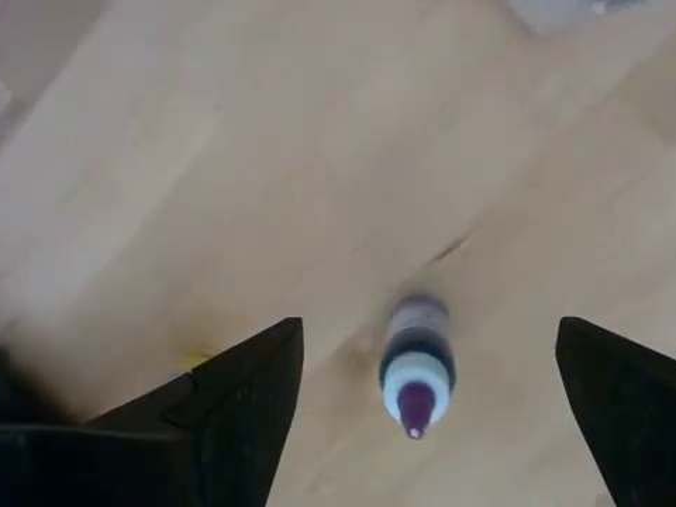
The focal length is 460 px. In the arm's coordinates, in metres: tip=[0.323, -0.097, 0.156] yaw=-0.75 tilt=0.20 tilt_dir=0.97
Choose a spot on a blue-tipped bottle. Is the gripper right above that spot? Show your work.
Blue-tipped bottle: pixel (418, 361)
Spot straight below the gripper: (401, 248)
Offset right in the image ≈ 0.006 m
Offset up in the image ≈ -0.036 m
Image right, in the arm's axes = (cos(yaw), sin(yaw)) = (cos(-0.75), sin(-0.75)) = (0.732, -0.682)
Image up, in the arm's axes = (-sin(yaw), cos(yaw)) = (0.682, 0.732)
Move = offset right × image right + offset up × image up = 0.006 × (0.732, -0.682) + (-0.036) × (0.682, 0.732) = (-0.020, -0.030) m
Goal = tip + move = (0.323, -0.097) + (-0.020, -0.030) = (0.303, -0.127) m
Distance to move = √((-0.020)² + (-0.030)²) = 0.036 m
Lined up (within 0.02 m)? 0.036 ≥ 0.02, so no
